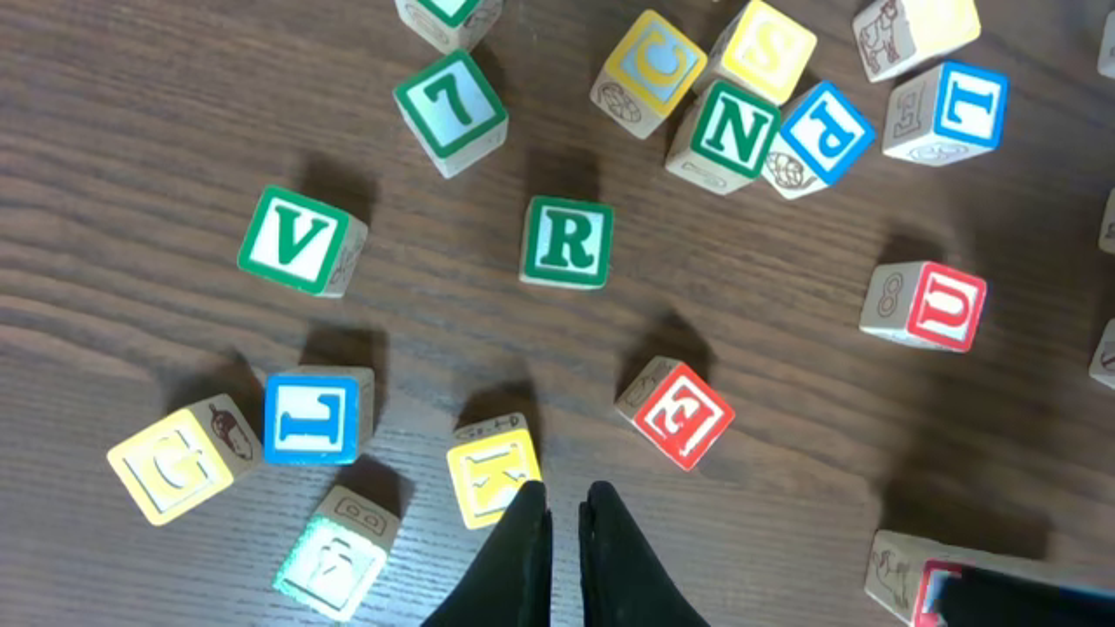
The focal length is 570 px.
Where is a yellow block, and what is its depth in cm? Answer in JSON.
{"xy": [493, 462], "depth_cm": 20.0}
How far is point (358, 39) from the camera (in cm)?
22.1
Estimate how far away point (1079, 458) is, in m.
0.266
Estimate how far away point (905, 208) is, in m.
0.252
